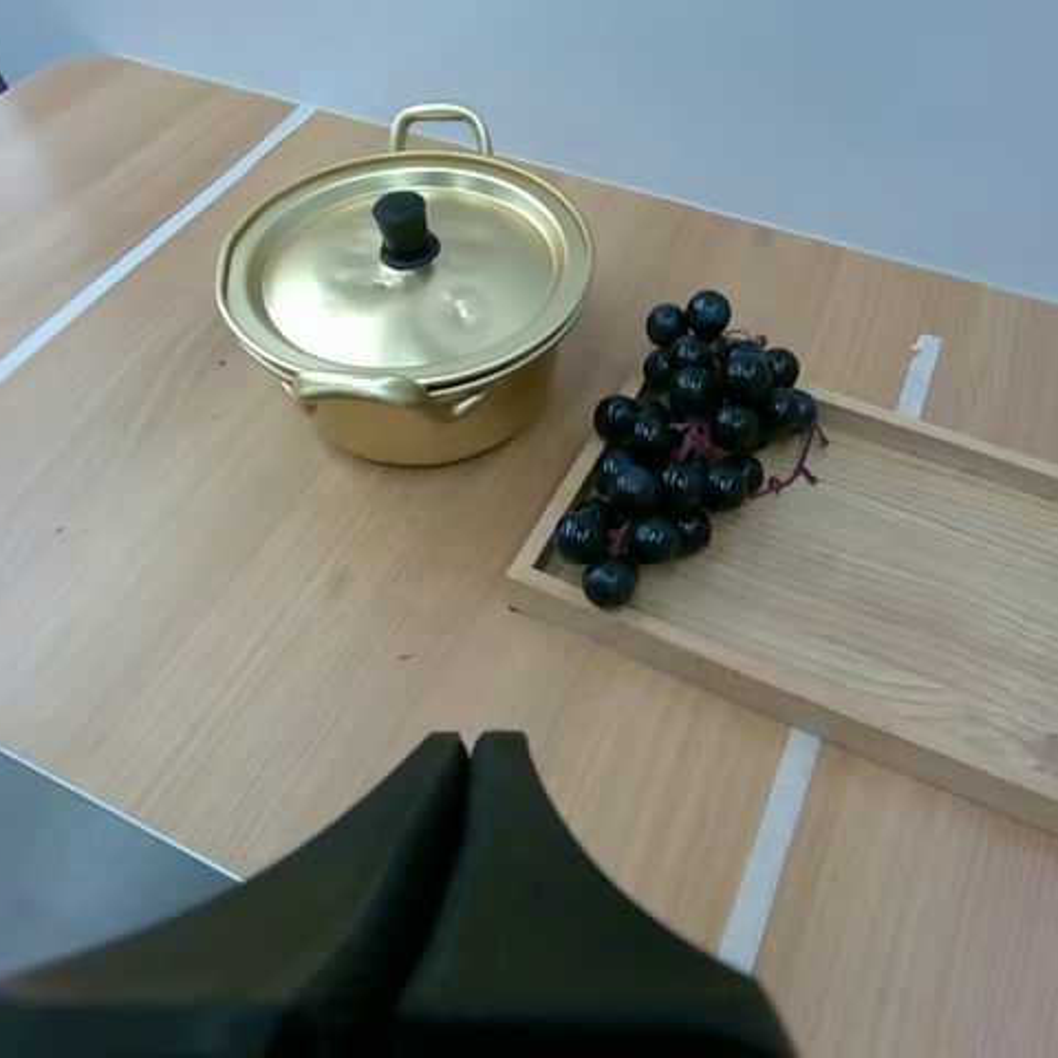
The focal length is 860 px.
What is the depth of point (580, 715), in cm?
33.7
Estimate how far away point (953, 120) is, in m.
0.434
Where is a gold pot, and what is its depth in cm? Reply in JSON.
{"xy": [411, 285], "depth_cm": 37.4}
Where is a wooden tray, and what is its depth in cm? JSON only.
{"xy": [977, 616], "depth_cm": 35.4}
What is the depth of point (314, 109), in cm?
60.2
